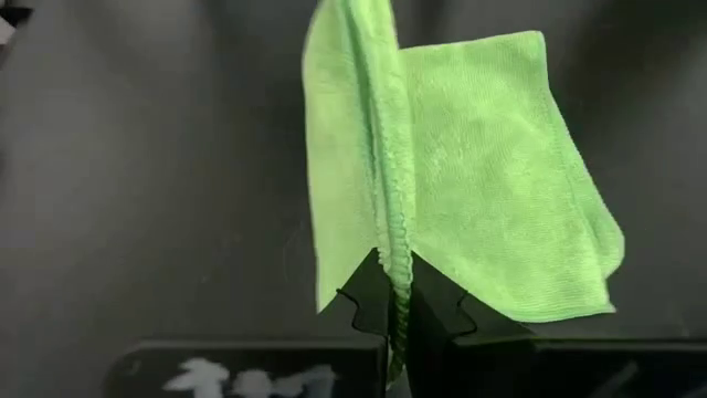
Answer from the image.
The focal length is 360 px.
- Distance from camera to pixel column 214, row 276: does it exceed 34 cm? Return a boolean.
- False
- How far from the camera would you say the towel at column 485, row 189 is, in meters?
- Looks like 0.223 m.
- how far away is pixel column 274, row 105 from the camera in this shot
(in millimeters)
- Somewhere near 252 mm.
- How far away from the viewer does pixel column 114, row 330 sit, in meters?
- That's 0.202 m.
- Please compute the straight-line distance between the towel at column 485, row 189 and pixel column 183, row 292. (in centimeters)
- Straight line: 19.1 cm.
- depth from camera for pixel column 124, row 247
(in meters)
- Roughly 0.218 m from the viewpoint.
